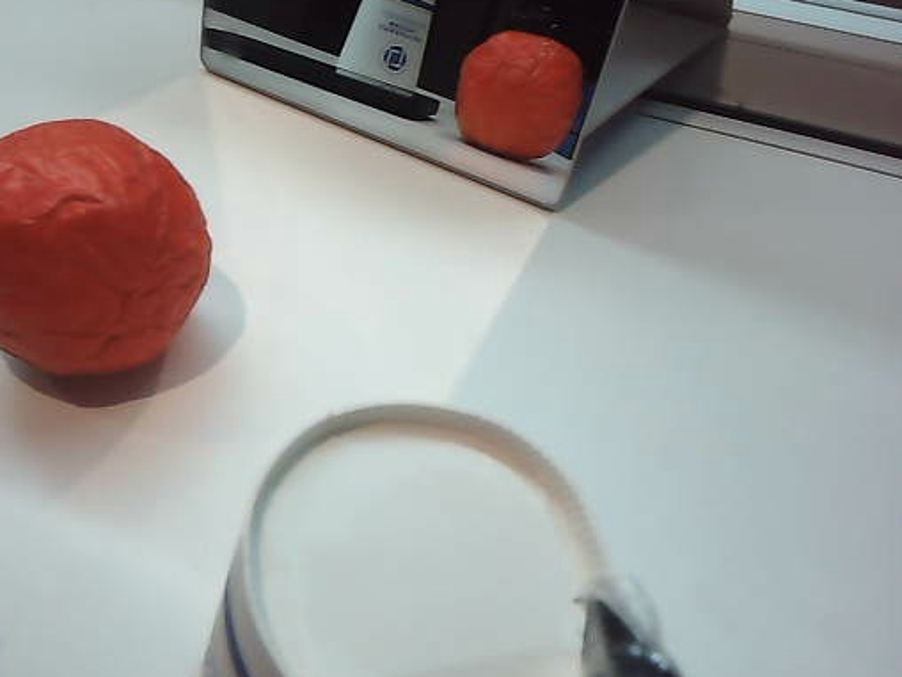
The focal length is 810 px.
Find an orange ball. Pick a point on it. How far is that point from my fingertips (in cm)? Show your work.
Where the fingertips would meet: at (289, 612), depth ≈ 9.6 cm
Orange ball: at (75, 246), depth ≈ 20.8 cm
Forward = object depth - fingertip depth = 20.8 - 9.6 = 11.2 cm
Right of the fingertips ≈ -6.6 cm
Down from the fingertips ≈ -5.1 cm
Straight-line distance = √(forward² + right² + down²) = √(11.2² + (-6.6)² + (-5.1)²) = 14.0 cm
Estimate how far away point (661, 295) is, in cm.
28.9
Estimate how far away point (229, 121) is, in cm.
36.7
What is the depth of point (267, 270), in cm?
29.2
